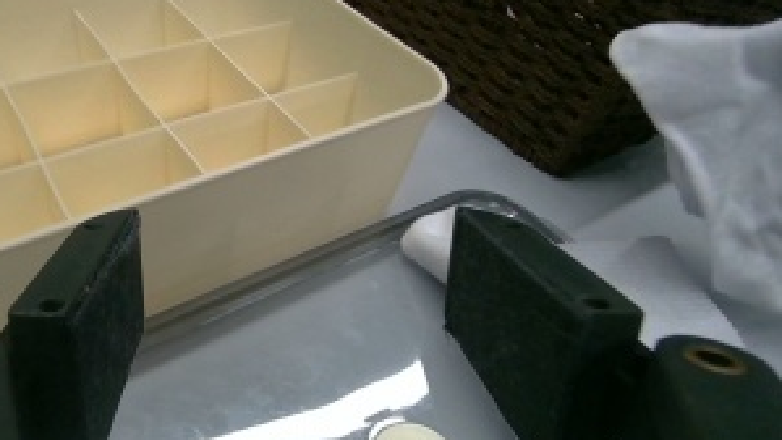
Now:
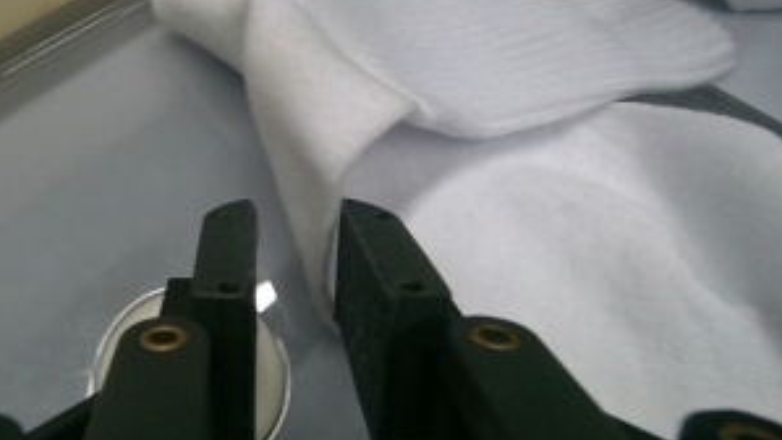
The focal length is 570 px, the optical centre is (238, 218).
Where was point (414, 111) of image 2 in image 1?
hidden
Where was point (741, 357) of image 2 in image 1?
out of view
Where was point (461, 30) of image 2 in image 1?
hidden
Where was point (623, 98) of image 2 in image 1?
hidden
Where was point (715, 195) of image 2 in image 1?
out of view
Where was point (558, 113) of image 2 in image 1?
hidden
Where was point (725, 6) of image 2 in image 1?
[739, 325]
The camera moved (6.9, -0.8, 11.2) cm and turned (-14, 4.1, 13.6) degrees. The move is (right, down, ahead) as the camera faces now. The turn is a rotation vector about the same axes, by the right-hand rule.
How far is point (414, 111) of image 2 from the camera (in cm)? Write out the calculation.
Same point in image 1: hidden, so can't triangulate
Depth ≈ 10.5 cm
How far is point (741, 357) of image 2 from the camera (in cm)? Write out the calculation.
Same point in image 1: out of view, so can't triangulate
Depth ≈ 10.2 cm
